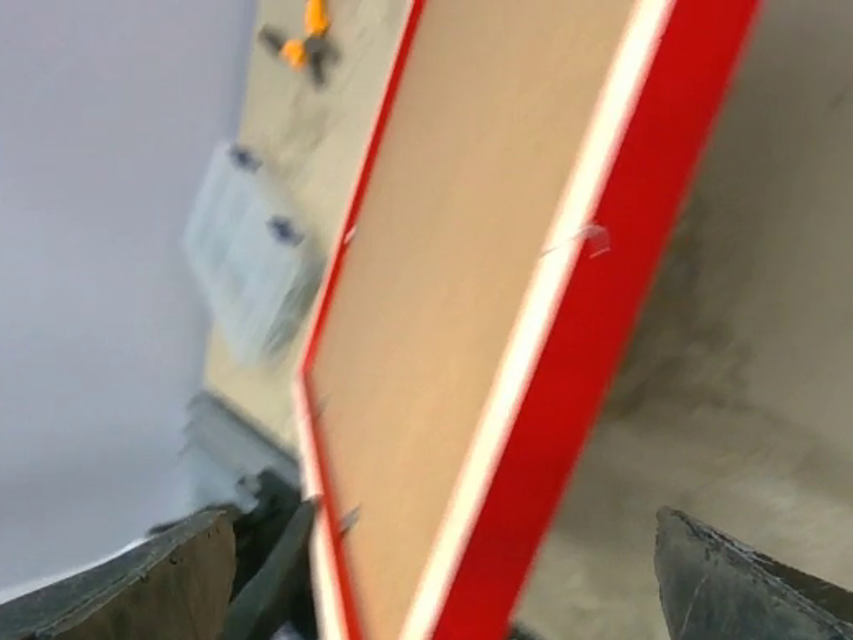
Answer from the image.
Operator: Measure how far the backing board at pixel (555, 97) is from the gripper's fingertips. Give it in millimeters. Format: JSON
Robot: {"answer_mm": 147}
